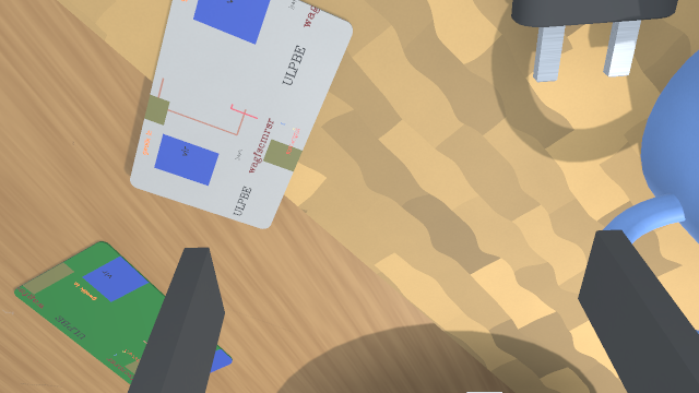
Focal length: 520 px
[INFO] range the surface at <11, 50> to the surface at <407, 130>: 133 millimetres
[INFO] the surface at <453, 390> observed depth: 265 millimetres
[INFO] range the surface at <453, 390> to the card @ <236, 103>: 181 millimetres
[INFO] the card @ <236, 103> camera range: 176 millimetres
